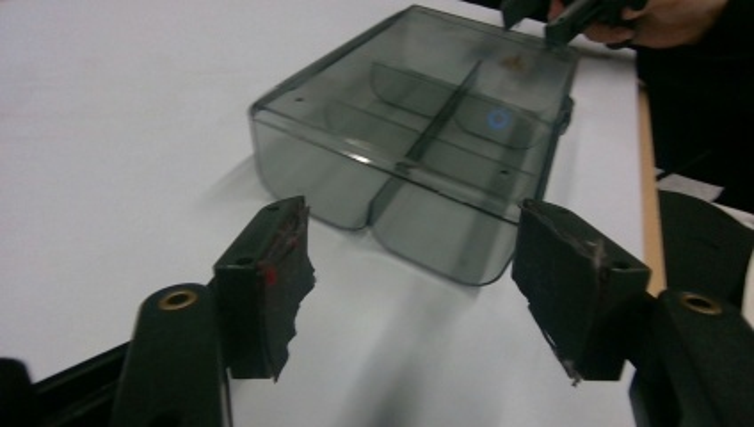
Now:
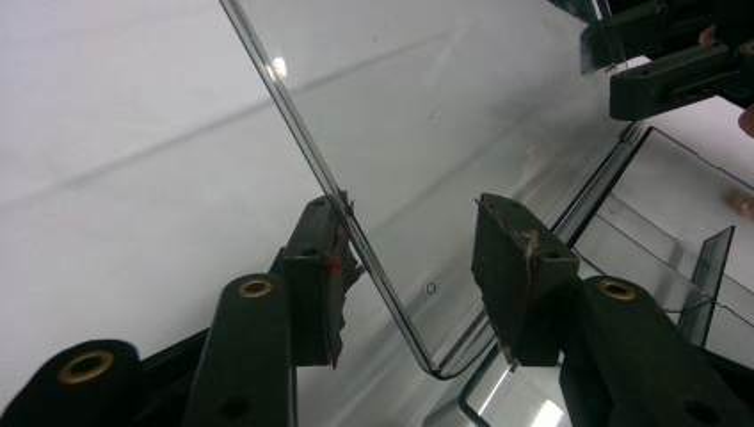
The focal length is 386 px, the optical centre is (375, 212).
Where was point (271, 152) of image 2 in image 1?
[148, 84]
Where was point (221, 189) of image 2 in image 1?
[112, 108]
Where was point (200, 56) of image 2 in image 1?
[81, 41]
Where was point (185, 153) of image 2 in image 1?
[81, 94]
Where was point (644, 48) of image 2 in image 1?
moved
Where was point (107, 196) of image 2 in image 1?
[22, 122]
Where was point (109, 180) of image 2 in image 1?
[22, 114]
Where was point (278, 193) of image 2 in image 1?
[157, 104]
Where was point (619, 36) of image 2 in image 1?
moved
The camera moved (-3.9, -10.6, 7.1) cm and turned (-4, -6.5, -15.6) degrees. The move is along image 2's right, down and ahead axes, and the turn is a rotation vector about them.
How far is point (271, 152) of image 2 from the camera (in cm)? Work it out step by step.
Match in image 1: (148, 84)
Lens distortion: small
With the camera's turn undone = (148, 84) rotated by (4, 6.5, 15.6) degrees = (242, 11)
Shift in y = 11 - 152 = -141 px
Pixels from centre = 11 - 212 = -201 px
Depth = (focal length * move down - pixels from centre * move ahead) / shift = (386 * (-10.6) - (-201) * 7.1) / (-141) = (-4091.6 - (-1427.1)) / (-141) = -2664.5 / (-141) = 18.9 cm
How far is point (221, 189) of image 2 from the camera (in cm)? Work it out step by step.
Match in image 1: (112, 108)
Lens distortion: small
With the camera's turn undone = (112, 108) rotated by (4, 6.5, 15.6) degrees = (204, 27)
Shift in y = 27 - 189 = -162 px
Pixels from centre = 27 - 212 = -185 px
Depth = (focal length * move down - pixels from centre * move ahead) / shift = (386 * (-10.6) - (-185) * 7.1) / (-162) = (-4091.6 - (-1313.5)) / (-162) = -2778.1 / (-162) = 17.1 cm
